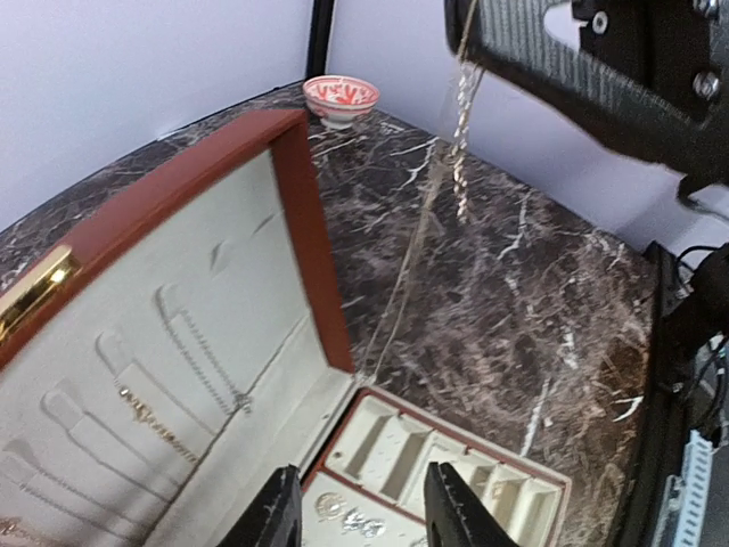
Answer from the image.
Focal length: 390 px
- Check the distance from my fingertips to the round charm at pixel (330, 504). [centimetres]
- 12.3 cm
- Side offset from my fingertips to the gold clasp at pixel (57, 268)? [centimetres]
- left 7.1 cm
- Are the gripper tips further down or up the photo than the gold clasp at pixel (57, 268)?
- down
